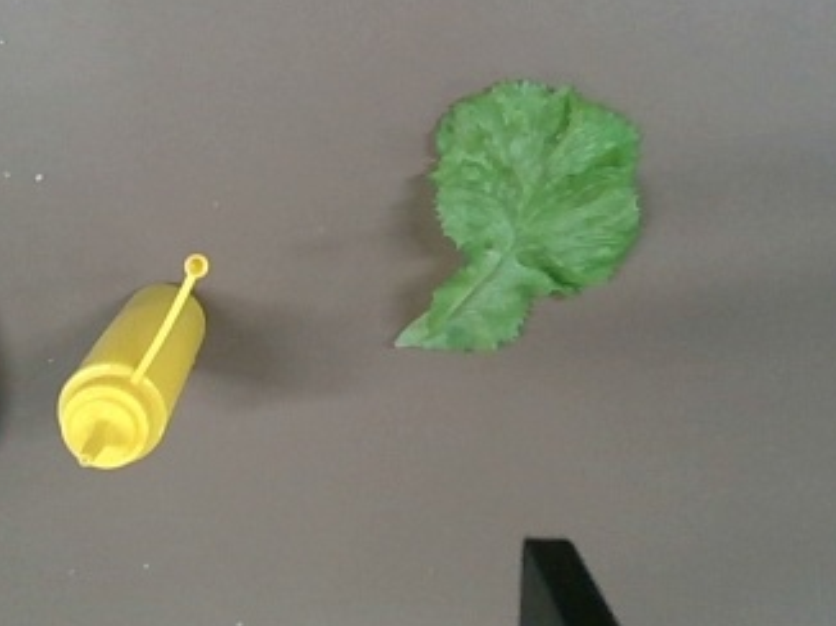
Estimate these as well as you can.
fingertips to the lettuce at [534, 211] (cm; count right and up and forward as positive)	[14.0, 0.9, 37.9]
